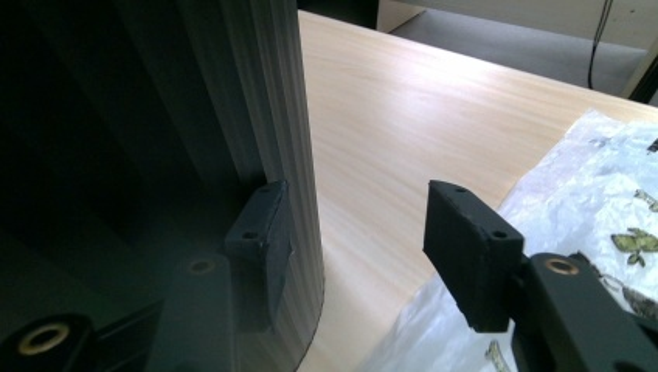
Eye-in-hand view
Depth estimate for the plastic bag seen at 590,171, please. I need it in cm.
28.1 cm
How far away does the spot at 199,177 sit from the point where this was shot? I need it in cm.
8.1 cm
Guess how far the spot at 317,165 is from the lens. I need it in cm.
32.0 cm
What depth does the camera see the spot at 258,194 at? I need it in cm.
9.4 cm
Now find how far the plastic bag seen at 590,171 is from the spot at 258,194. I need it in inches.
12.0 in
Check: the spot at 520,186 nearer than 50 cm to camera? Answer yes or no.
yes
